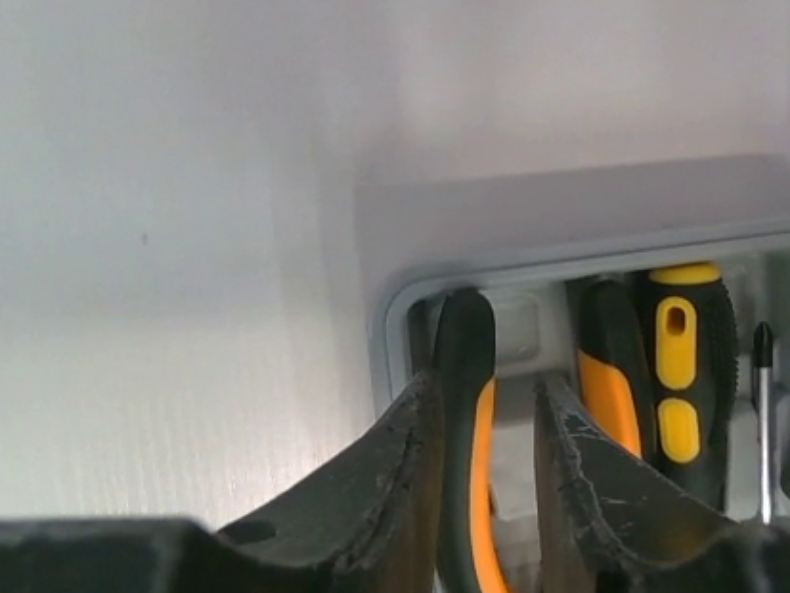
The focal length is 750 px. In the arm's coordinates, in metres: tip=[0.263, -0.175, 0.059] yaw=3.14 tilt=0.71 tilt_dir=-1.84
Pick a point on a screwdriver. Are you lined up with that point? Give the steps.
Screwdriver: at (685, 305)
Spot straight below the gripper: (467, 366)
Gap right in the image ≈ 0.055 m
Gap up in the image ≈ 0.010 m
Image right, in the arm's axes = (cos(yaw), sin(yaw)) = (cos(3.14), sin(3.14)) = (-1.000, 0.002)
Image up, in the arm's axes = (-sin(yaw), cos(yaw)) = (-0.002, -1.000)
Move = gap right × image right + gap up × image up = 0.055 × (-1.000, 0.002) + 0.010 × (-0.002, -1.000) = (-0.055, -0.010) m
Goal = tip + move = (0.263, -0.175) + (-0.055, -0.010) = (0.208, -0.185) m
Distance to move = √((-0.055)² + (-0.010)²) = 0.056 m
Lined up (within 0.02 m)? 0.056 ≥ 0.02, so no
